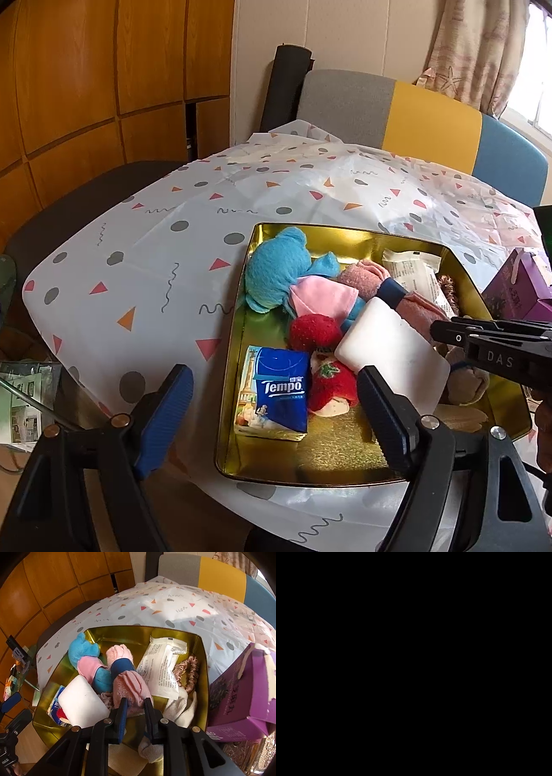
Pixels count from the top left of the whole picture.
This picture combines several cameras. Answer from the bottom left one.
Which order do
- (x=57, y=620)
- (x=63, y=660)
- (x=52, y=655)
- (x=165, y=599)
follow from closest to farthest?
(x=63, y=660), (x=52, y=655), (x=165, y=599), (x=57, y=620)

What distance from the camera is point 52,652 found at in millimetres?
323

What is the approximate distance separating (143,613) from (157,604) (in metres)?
0.090

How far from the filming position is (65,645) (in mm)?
323

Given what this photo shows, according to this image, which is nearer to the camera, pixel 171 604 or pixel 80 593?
pixel 171 604

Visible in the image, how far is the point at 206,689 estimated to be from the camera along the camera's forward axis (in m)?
0.119

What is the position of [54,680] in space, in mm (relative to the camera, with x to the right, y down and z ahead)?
(-177, 17, 183)

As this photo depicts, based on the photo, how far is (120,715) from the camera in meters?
0.087

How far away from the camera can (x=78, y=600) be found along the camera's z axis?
708 mm

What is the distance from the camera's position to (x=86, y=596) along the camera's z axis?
29.41 inches

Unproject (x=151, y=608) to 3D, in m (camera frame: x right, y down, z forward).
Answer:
(0.059, -0.234, 0.336)

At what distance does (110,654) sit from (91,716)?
0.347 feet

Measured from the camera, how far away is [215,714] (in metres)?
0.094

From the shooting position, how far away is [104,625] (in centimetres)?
33.7

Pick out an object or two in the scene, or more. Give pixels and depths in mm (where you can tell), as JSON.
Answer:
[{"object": "white sponge block", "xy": [83, 703], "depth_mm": 116}, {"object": "navy band", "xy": [122, 666]}, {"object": "white packet", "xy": [162, 672], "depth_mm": 151}, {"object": "gold tray", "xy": [120, 633], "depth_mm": 241}, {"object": "bronze scrunchie", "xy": [188, 671], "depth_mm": 179}, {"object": "blue plush toy", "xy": [81, 652], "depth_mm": 183}]

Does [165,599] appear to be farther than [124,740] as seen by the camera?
Yes

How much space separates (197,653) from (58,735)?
1.099 ft

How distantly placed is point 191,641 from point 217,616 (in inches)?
12.27
